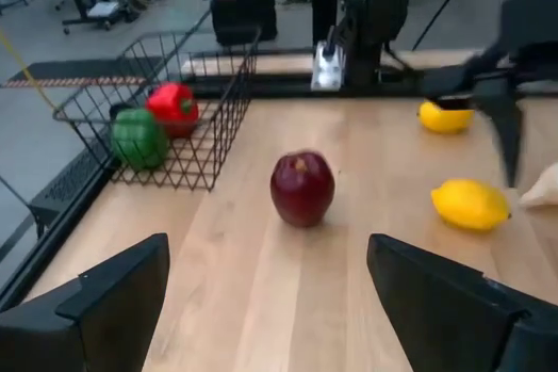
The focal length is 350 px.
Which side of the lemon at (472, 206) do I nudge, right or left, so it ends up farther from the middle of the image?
Left
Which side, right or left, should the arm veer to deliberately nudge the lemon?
Right
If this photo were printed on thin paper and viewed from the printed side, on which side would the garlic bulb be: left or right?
Right
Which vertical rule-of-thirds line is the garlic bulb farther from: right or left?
Left
